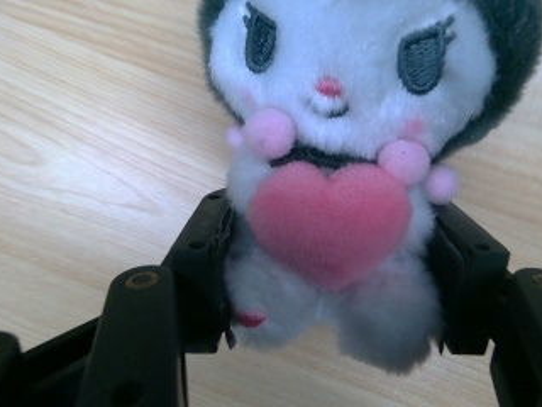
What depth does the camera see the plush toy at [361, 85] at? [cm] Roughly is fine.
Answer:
7cm
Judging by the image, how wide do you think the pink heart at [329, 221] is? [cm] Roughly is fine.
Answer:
3cm
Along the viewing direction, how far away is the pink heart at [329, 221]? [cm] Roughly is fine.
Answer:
7cm
